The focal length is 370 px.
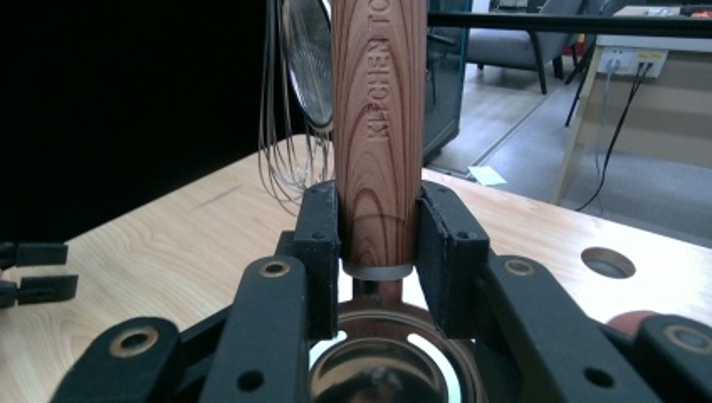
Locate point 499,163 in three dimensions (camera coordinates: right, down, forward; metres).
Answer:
(0.782, -0.203, 1.971)

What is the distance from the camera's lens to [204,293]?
0.376m

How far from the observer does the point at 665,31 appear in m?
0.811

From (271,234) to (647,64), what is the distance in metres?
1.324

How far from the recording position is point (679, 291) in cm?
34.8

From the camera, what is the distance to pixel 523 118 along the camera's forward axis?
98.17 inches

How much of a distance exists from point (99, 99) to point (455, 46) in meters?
1.616

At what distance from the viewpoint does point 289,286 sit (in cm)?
6.6

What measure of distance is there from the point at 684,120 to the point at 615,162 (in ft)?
2.691

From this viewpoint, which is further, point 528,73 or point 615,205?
point 528,73

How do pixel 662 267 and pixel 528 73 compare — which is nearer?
pixel 662 267

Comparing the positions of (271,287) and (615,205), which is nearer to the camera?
(271,287)

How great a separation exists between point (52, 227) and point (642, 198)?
220.4cm

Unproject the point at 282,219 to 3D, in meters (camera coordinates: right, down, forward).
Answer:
(-0.095, 0.024, 0.483)

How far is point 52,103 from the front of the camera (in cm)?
92.2

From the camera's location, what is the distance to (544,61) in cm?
287.6

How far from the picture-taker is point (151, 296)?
37.7 cm

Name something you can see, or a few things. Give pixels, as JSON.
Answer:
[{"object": "coppery metal bowl", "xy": [378, 373]}]
